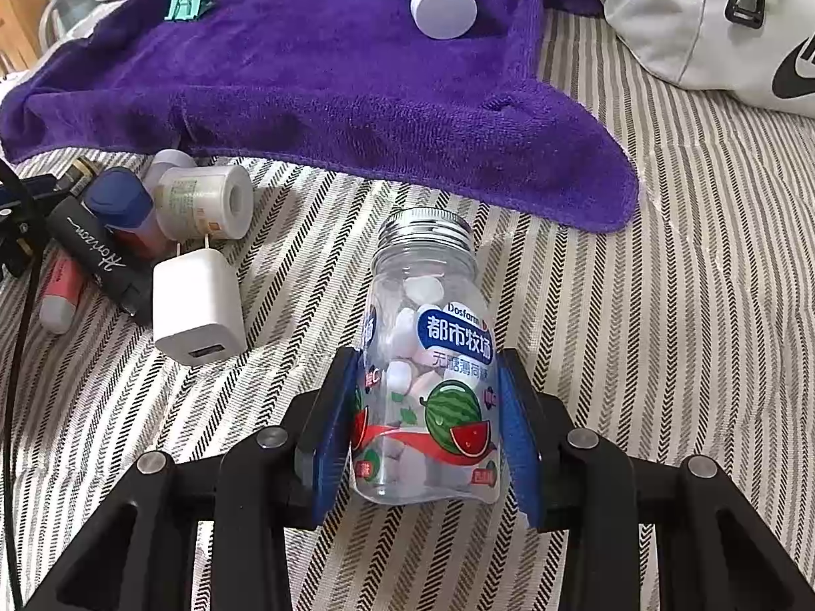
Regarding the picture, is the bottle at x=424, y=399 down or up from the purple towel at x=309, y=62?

Down.

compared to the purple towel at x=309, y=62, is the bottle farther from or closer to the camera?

Closer.

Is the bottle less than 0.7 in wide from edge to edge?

No.

